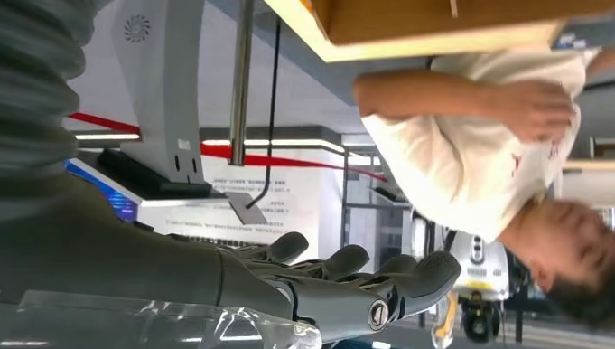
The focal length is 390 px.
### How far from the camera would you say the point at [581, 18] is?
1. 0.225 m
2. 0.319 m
1

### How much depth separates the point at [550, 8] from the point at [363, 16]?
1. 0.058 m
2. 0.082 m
1

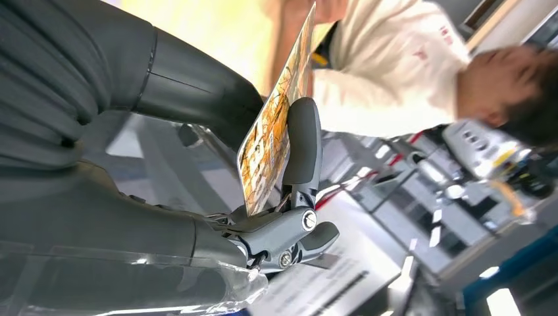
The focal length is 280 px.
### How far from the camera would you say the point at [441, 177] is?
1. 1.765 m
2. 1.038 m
1

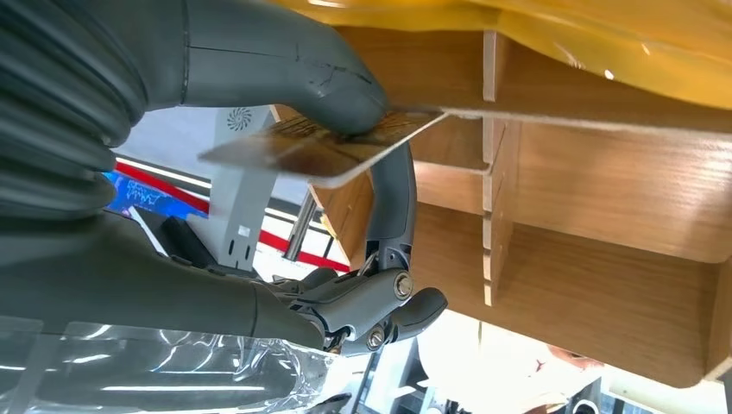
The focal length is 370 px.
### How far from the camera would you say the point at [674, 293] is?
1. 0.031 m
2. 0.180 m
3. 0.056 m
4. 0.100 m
2

